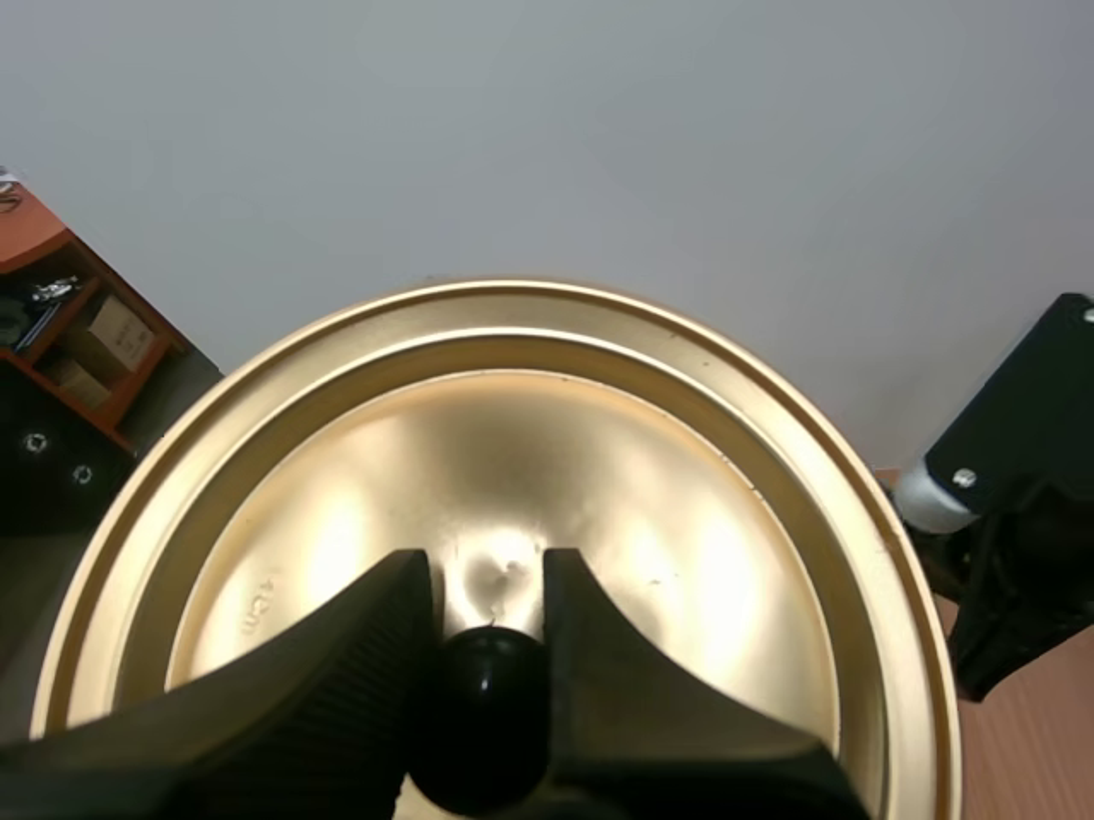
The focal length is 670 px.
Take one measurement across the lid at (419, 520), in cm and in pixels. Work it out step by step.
True size ≈ 15.6 cm
Edge pixels: (124, 491), (919, 570)
Size in the image = sqrt((919 - 124)^2 + (570 - 491)^2) = 799 px
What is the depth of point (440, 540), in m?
0.145
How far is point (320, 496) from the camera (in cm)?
14.8
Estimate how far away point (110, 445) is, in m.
2.087
